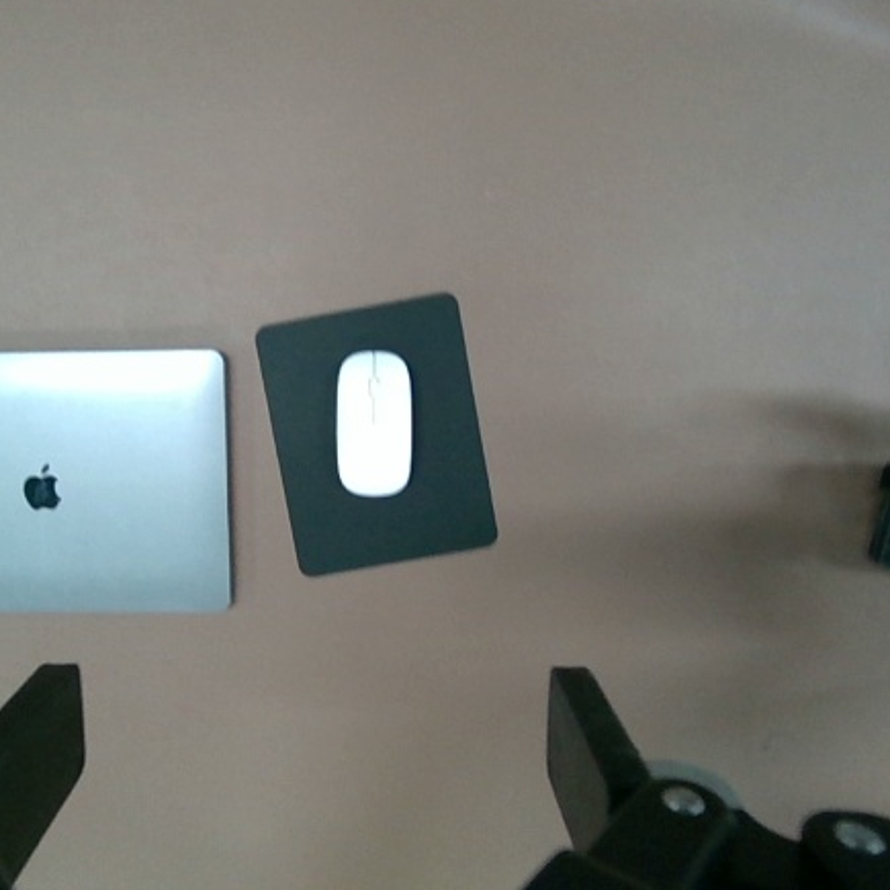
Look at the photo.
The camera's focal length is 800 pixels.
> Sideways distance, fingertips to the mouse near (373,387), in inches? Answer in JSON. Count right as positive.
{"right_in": 0.6}
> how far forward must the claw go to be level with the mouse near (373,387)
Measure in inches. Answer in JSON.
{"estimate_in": 17.6}
